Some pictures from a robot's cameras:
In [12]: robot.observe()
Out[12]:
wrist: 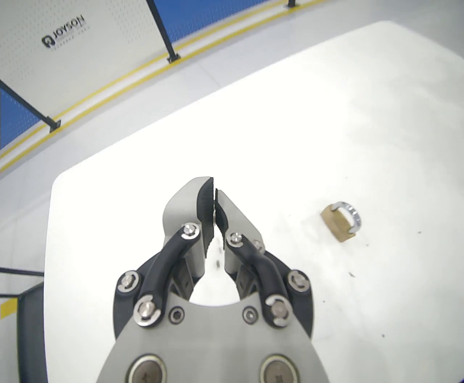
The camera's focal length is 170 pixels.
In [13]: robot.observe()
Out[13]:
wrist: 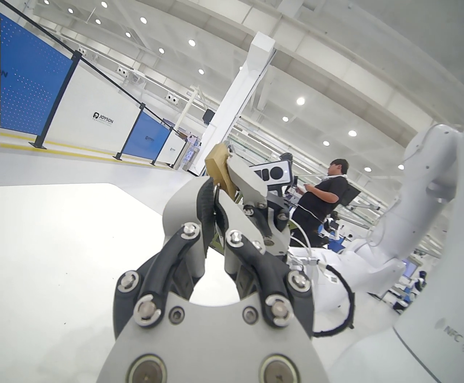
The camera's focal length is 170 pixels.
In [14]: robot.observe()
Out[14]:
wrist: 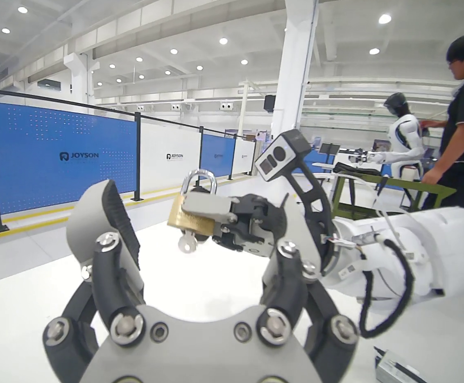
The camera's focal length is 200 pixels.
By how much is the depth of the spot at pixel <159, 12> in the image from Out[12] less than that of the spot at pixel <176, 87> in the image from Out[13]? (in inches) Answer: 201.5 inches
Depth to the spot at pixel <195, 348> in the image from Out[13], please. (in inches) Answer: 2.3 inches
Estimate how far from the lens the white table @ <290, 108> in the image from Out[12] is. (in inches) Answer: 13.5 inches
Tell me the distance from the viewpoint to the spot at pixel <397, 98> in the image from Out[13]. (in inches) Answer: 169.2 inches
